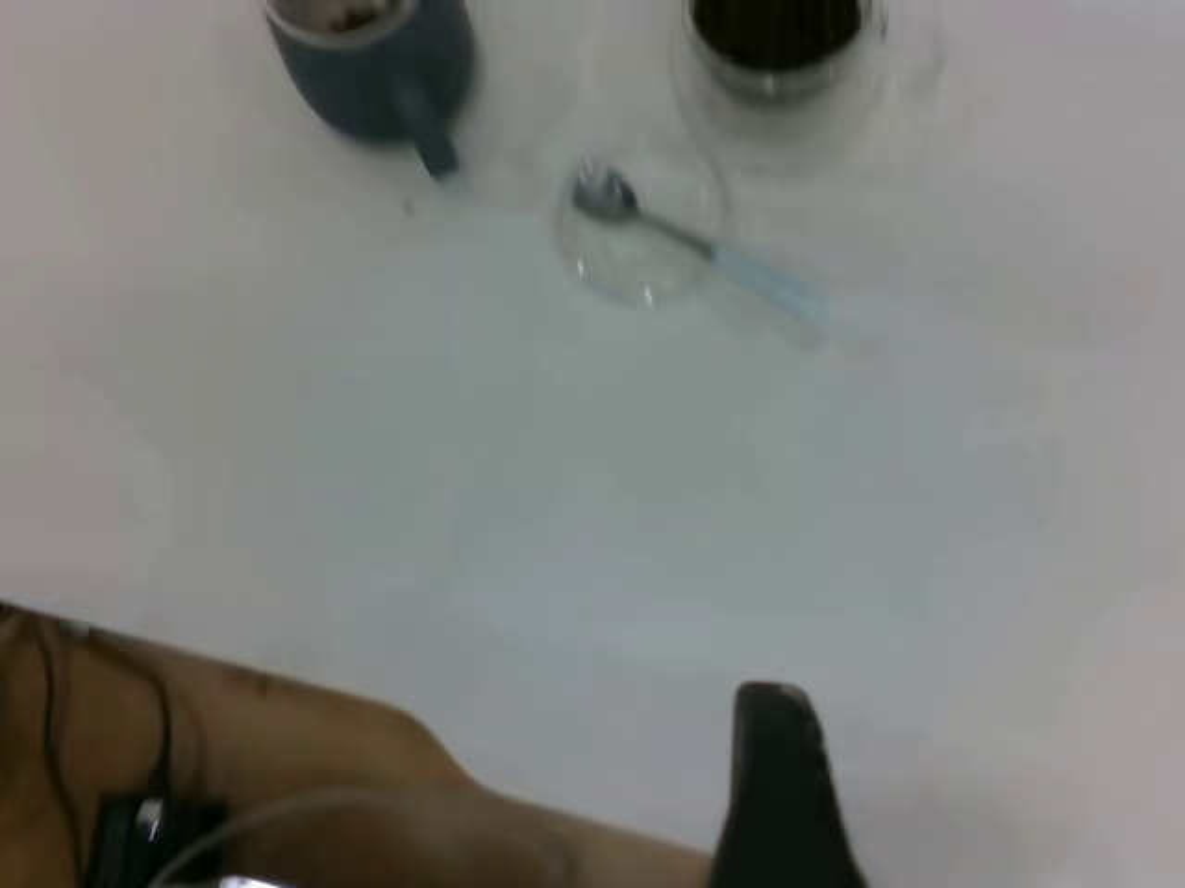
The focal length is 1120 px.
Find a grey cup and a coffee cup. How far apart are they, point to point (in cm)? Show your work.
Grey cup: pixel (380, 56), depth: about 50.0 cm
Coffee cup: pixel (778, 45), depth: about 50.1 cm
Gap in the image plane: about 17.6 cm
Depth gap = 50.1 - 50.0 = 0.1 cm
Total distance = sqrt(gap in the image plane^2 + depth gap^2) = sqrt(17.6^2 + 0.1^2) = 17.6 cm
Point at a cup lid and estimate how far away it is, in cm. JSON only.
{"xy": [639, 230], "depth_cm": 56.1}
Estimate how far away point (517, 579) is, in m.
0.53
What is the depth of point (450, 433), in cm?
54.8
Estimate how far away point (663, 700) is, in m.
0.51
